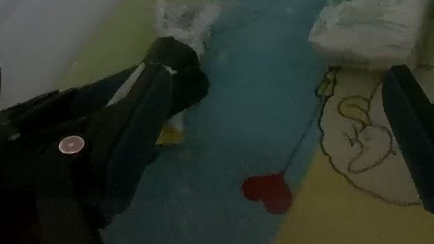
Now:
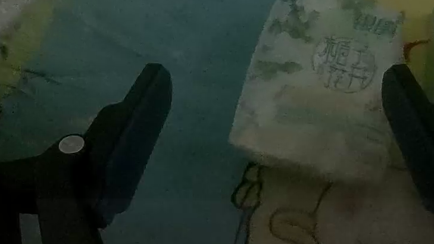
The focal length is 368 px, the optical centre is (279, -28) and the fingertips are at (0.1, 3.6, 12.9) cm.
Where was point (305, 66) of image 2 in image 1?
out of view
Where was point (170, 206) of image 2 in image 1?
[269, 98]
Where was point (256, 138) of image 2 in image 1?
[325, 37]
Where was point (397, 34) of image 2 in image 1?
out of view
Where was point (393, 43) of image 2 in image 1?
out of view
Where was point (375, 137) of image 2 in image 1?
[403, 30]
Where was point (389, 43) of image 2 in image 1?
out of view
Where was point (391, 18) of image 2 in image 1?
out of view
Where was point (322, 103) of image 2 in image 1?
[368, 13]
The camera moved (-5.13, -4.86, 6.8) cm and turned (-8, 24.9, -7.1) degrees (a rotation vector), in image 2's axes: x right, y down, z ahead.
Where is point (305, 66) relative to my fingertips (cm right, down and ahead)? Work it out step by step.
Match in image 1: out of view, so can't triangulate
Estimated depth ≈ 12.5 cm
Right of the camera = (x − centre x) × depth / focal length = (305 − 279) × 12.5 / 368 = 0.9 cm
Down from the camera = (y − centre y) × depth / focal length = (66 − (-28)) × 12.5 / 368 = 3.2 cm
From the fingertips = (right, down, depth) − fingertips = (0.9, 3.2, 12.5) − (0.1, 3.6, 12.9) = (0.8, -0.4, -0.4) cm
Would the fingertips close on that exact spot? yes
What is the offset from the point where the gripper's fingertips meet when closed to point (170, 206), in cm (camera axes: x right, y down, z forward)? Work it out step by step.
Match in image 1: (269, 98)
Lens distortion: too large to triangulate
Estimated depth ≈ 10.9 cm
Right of the camera ≈ -4.0 cm
Down from the camera ≈ 8.5 cm
From the fingertips = (right, down, depth) − fingertips = (-4.0, 8.5, 10.9) − (0.1, 3.6, 12.9) = (-4.1, 4.9, -2.0) cm
Would the fingertips close on that exact spot? no
